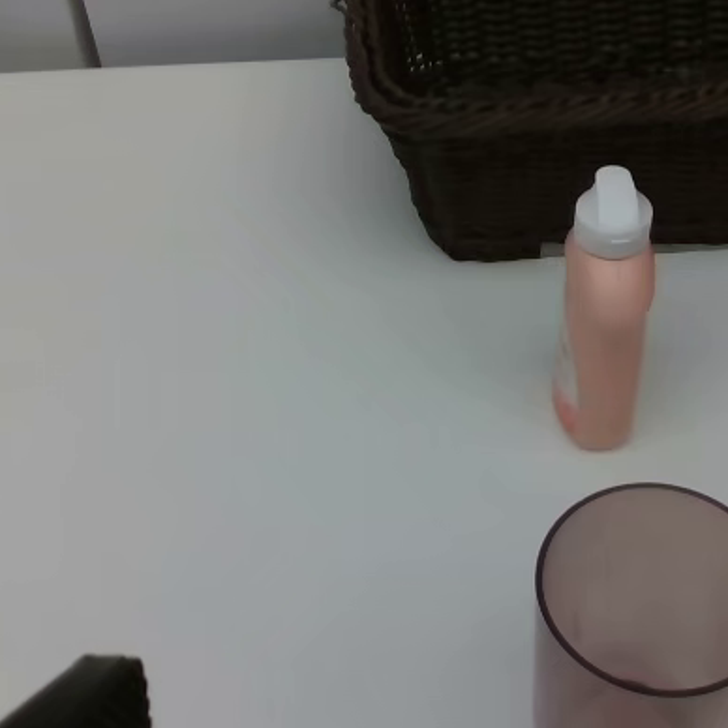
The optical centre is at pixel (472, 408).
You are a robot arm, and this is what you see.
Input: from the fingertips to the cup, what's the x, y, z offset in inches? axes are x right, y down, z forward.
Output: (2.3, 1.1, 9.7)
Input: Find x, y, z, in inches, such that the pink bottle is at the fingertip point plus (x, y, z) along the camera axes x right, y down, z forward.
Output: (1.8, -3.4, 11.1)
